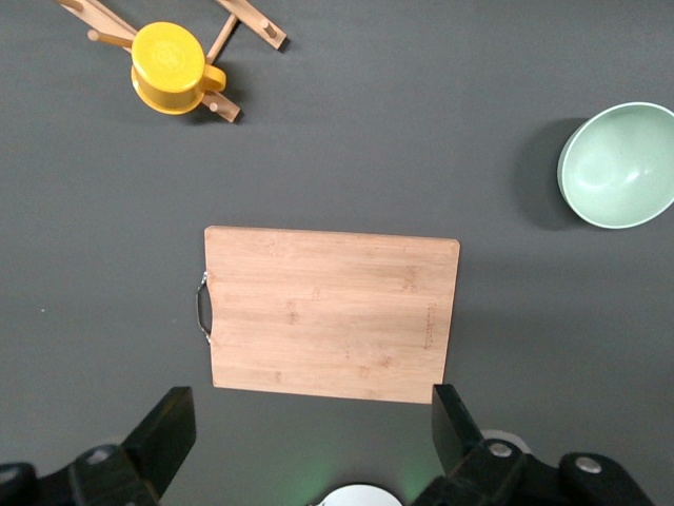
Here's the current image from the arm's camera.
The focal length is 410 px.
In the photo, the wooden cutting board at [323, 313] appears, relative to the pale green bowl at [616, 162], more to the left.
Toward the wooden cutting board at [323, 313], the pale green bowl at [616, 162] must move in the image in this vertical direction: down.
